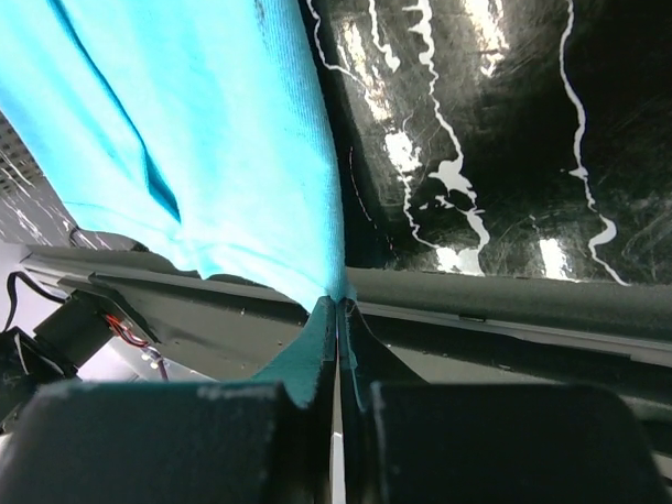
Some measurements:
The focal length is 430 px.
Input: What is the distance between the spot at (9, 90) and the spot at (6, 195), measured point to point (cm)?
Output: ~26.3 cm.
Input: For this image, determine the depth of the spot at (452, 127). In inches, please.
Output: ~3.8 in.
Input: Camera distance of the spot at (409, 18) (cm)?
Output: ~8.6 cm.
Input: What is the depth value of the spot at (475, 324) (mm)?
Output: ~167 mm.
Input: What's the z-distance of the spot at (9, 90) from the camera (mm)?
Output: ~207 mm.
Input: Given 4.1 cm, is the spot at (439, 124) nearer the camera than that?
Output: Nope.
